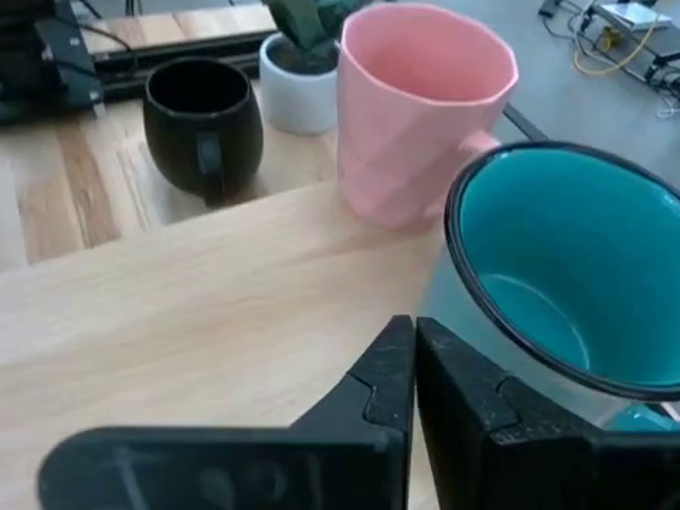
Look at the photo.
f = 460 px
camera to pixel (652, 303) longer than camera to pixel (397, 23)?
no
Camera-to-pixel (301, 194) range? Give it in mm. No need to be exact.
Roughly 289 millimeters.
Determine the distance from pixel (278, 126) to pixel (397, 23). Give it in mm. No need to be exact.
Around 318 millimeters, point to point.
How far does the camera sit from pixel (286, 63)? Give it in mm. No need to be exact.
Around 518 millimeters.
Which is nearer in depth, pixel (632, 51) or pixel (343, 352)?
The closer one is pixel (343, 352).
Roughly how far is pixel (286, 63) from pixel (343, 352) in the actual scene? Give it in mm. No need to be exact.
Just about 395 millimeters.
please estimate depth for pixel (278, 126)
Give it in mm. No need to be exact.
Close to 544 millimeters.
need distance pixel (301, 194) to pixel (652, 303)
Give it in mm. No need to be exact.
roughly 194 millimeters
